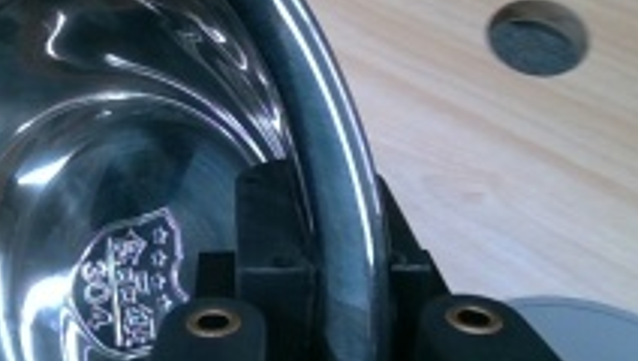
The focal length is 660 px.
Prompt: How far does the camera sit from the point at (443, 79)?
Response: That's 33.2 centimeters.

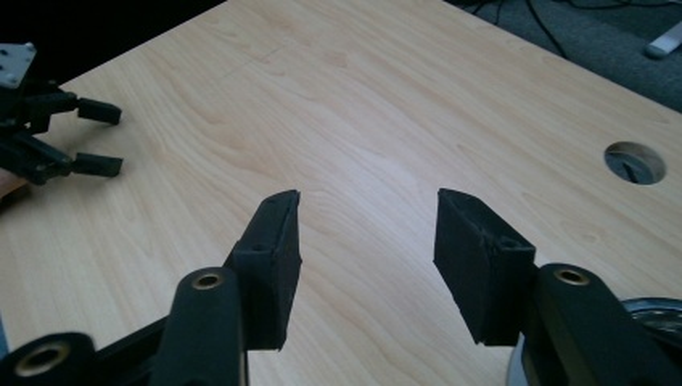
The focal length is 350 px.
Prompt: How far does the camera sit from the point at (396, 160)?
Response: That's 34.5 centimeters.

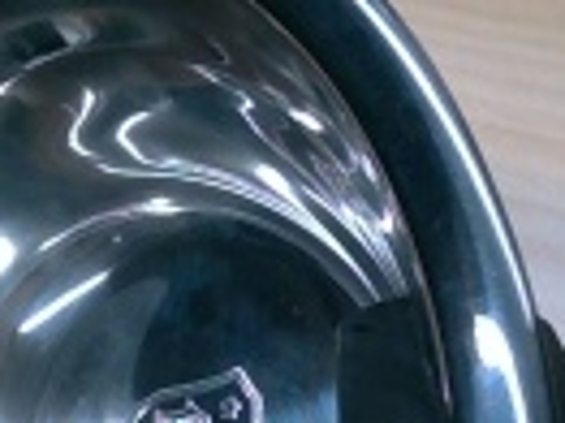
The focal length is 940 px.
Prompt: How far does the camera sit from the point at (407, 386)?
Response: That's 8.3 centimeters.

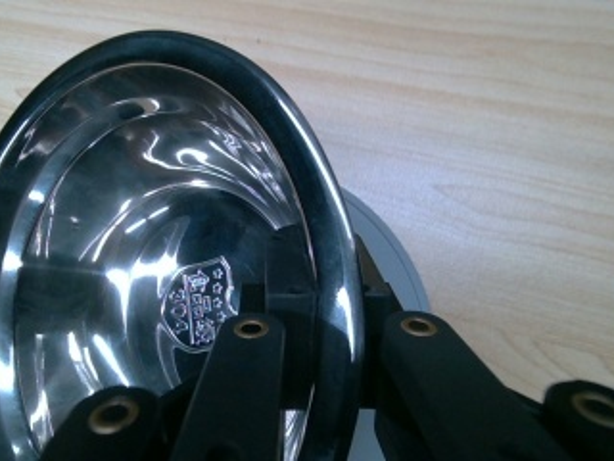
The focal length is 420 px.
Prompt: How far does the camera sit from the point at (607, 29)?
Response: That's 20.1 centimeters.

